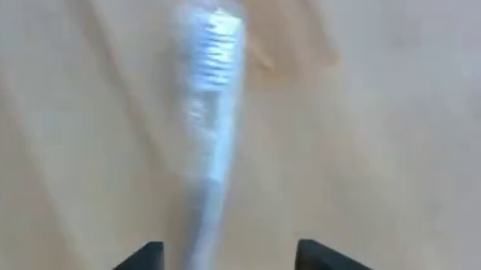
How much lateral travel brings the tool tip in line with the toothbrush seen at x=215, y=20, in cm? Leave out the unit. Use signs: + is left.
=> +0.5
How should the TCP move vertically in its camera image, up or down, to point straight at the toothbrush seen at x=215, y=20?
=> up
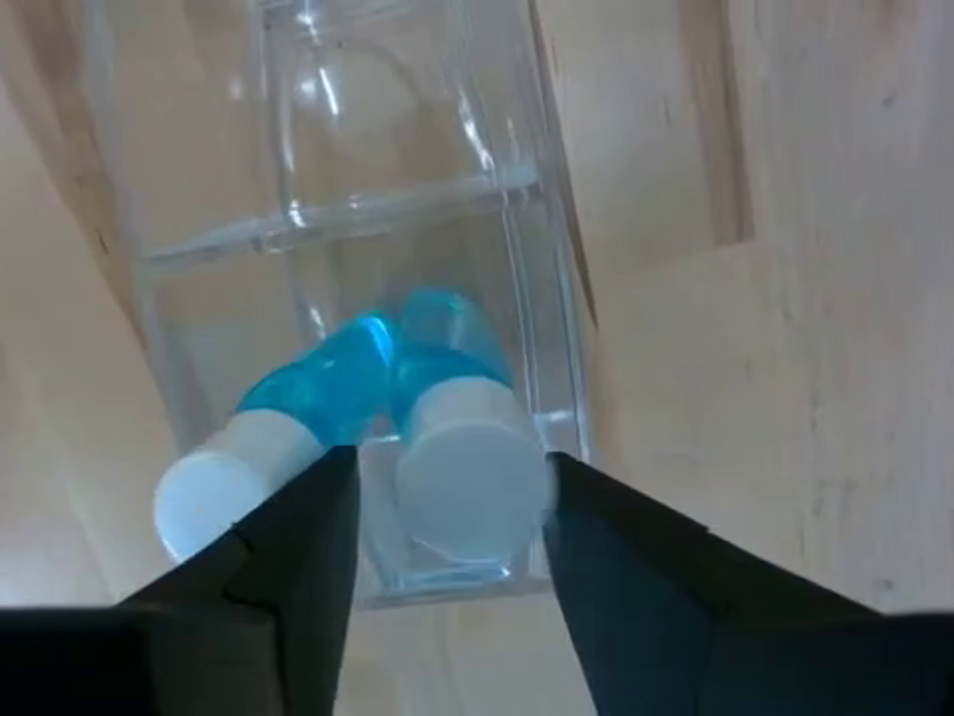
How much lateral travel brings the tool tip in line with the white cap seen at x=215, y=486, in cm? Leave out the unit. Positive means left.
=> +3.5
